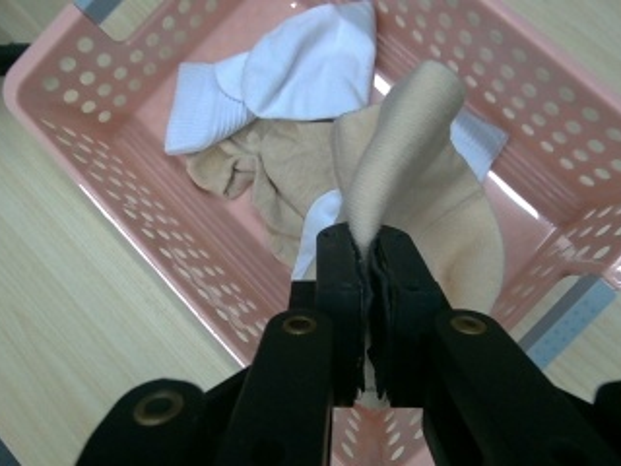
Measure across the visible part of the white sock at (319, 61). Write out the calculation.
Actual size: about 8.1 cm
Endpoints: (247, 61), (373, 61)
Apparent size = 373 - 247 = 126 px
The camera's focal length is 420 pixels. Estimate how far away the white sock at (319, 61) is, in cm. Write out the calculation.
Distance = focal length * actual size / apparent size = 420 * 8.1 / 126 = 27.0 cm
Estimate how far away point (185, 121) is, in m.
0.28
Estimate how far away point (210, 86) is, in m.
0.29
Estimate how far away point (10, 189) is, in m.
0.31
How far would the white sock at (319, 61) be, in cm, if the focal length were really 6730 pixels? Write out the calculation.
Distance = focal length * actual size / apparent size = 6730 * 8.1 / 126 = 432.6 cm
